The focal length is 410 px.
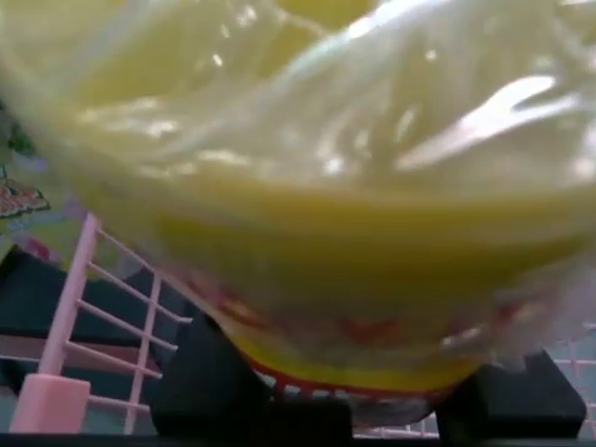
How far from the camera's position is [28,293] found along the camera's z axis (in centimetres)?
47.6

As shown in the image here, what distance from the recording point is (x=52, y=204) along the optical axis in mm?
355

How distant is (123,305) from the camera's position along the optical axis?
43.5 cm

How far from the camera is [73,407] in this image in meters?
0.185

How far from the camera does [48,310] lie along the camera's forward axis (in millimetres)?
457

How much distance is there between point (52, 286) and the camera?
471 mm

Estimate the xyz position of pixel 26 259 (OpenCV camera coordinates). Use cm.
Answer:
(-32.5, 4.3, 50.3)

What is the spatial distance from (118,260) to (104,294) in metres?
0.051

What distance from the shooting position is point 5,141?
33.5 centimetres

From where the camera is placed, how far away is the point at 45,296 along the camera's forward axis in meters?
0.467

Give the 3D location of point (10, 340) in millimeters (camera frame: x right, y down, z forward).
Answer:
(-311, 127, 455)

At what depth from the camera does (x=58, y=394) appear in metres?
0.181

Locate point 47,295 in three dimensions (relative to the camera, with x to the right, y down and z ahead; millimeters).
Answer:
(-280, 81, 467)
